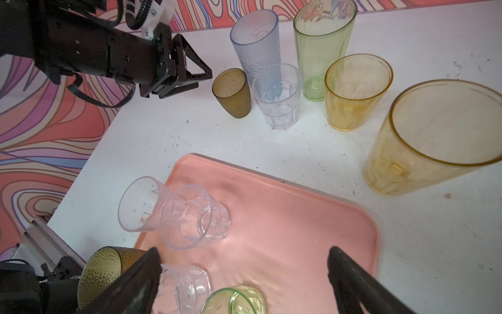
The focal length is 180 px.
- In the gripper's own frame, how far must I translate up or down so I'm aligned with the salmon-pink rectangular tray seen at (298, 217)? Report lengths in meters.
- 0.121m down
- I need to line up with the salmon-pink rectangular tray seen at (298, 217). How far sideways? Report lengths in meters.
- 0.096m right
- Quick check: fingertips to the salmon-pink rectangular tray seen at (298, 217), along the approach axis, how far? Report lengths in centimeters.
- 14.8cm
